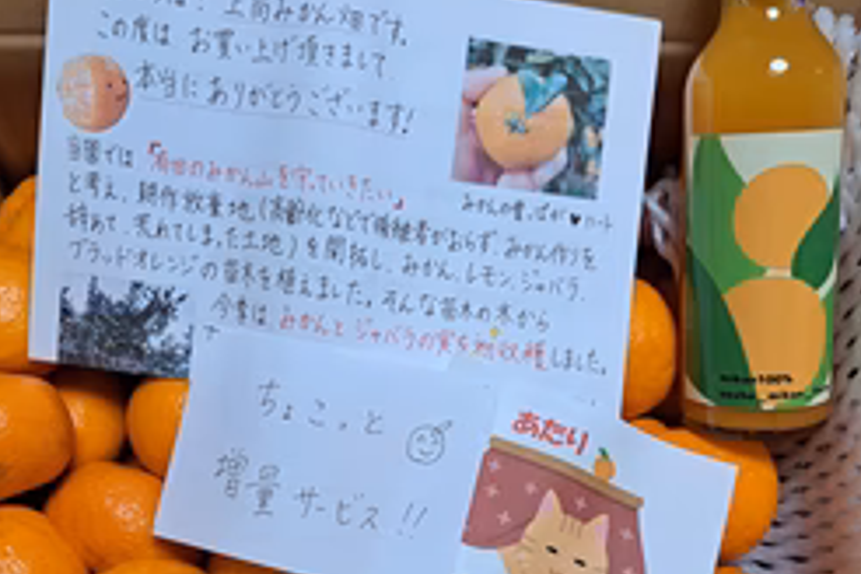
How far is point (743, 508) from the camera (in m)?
0.361
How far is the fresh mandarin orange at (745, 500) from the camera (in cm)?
38.7
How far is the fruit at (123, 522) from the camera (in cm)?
36.3
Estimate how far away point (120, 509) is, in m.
0.336
